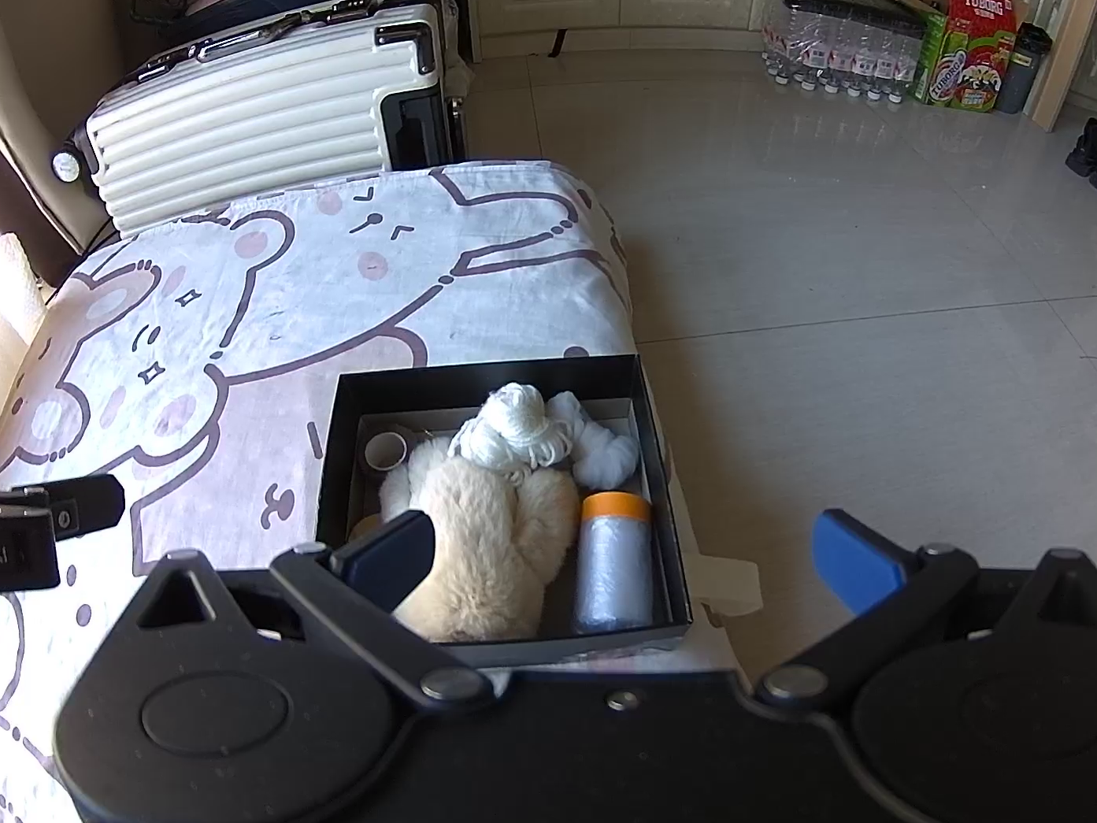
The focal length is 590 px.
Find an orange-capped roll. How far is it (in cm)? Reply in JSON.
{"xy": [613, 565], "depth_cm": 31.2}
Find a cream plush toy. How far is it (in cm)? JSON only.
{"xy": [491, 525], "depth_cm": 28.4}
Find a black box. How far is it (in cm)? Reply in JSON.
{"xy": [491, 379], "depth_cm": 36.8}
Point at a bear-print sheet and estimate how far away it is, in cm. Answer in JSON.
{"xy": [224, 328], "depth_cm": 45.3}
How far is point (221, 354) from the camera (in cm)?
43.4
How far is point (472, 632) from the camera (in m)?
0.260
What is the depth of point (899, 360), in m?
0.708
